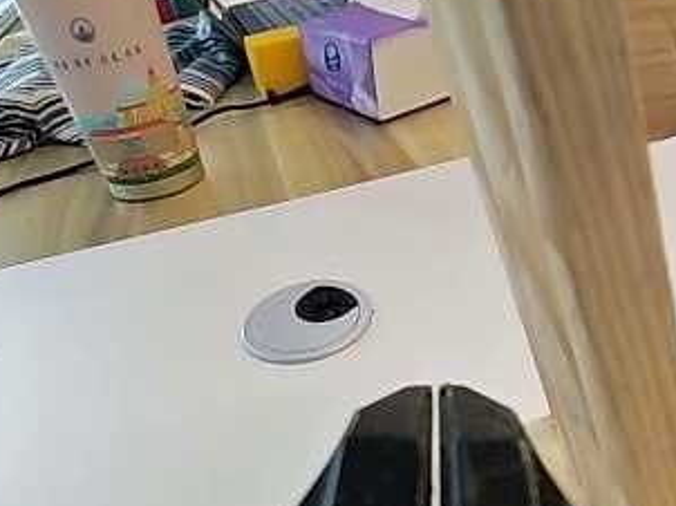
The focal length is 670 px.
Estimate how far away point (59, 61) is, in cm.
41.0
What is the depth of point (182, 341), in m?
0.297
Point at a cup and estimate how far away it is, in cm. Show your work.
Position in the image: (95, 19)
Edges: (39, 44), (157, 11)
Span in pixels = √((157 - 39)² + (44 - 11)²) = 123 px
Real span ≈ 7.2 cm
Depth = focal length · real span / span in pixels = 670 · 7.2 / 123 = 39.2 cm
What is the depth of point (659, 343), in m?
0.122
